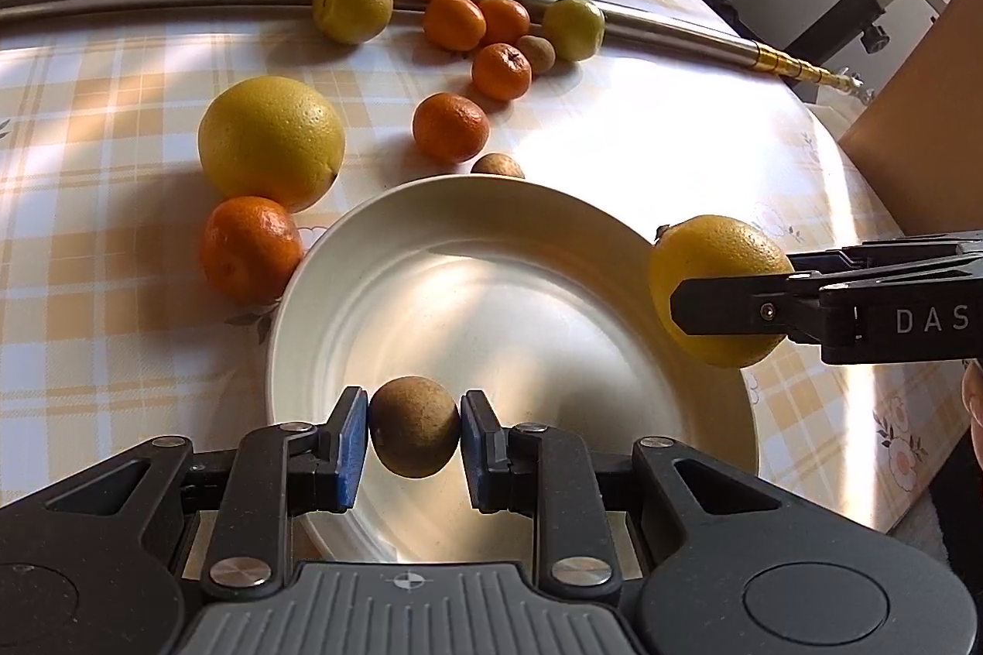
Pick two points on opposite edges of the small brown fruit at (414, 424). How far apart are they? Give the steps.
Actual size ≈ 2.6 cm
Opposite edges: (414, 376), (414, 478)
Size in pixels = 478 - 376 = 102 px
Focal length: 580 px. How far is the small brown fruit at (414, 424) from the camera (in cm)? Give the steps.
Distance from the camera = focal length * actual size / size in pixels = 580 * 2.6 / 102 = 14.8 cm
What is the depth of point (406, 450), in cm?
13.6
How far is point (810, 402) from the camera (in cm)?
26.4
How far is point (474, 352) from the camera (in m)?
0.226
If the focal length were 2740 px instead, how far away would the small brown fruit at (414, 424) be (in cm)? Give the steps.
Distance from the camera = focal length * actual size / size in pixels = 2740 * 2.6 / 102 = 69.8 cm
